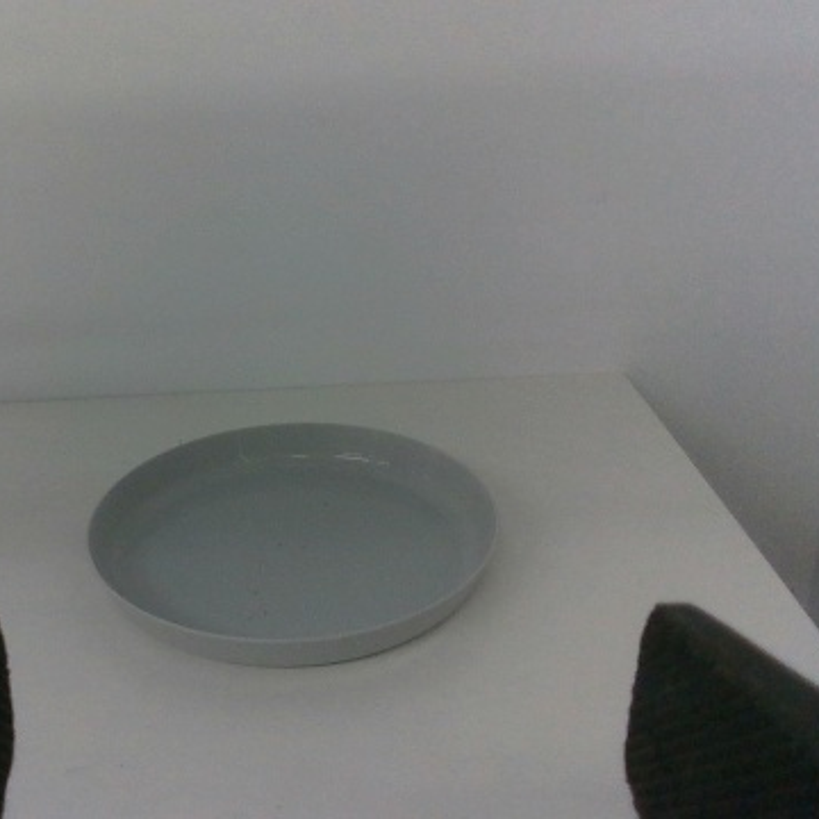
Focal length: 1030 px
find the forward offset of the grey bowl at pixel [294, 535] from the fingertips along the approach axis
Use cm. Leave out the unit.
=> 34.0
